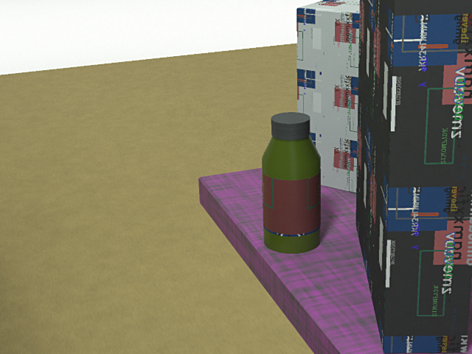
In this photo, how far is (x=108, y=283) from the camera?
7.828ft

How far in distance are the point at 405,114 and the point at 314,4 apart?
0.32m

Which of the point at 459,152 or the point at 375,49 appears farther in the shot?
the point at 375,49

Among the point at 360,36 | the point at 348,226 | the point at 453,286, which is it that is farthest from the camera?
the point at 348,226

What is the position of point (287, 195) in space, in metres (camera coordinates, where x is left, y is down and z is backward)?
(-0.039, 0.014, -0.653)

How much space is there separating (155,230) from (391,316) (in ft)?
7.26

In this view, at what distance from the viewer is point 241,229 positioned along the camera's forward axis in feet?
2.36

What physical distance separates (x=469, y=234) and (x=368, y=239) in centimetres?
12.0

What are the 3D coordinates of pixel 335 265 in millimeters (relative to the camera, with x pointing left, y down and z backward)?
(-76, 68, -649)

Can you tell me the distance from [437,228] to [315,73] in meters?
0.30

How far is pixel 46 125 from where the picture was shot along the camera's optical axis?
380.2 cm

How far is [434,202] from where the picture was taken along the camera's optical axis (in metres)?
0.50

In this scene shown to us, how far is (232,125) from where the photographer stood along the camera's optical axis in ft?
12.16

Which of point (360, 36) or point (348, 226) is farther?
point (348, 226)

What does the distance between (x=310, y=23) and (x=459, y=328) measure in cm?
33.1

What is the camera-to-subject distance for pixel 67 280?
2411 mm

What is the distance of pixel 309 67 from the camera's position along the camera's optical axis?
768mm

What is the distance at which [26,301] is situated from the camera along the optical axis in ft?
7.57

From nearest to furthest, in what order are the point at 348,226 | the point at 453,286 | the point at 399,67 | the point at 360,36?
the point at 399,67, the point at 453,286, the point at 360,36, the point at 348,226

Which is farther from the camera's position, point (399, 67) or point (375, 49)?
point (375, 49)

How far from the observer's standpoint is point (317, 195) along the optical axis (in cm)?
66.4

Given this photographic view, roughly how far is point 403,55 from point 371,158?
13.1cm

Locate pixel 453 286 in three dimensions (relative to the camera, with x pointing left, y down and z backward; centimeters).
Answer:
(-13.2, 6.6, -51.5)
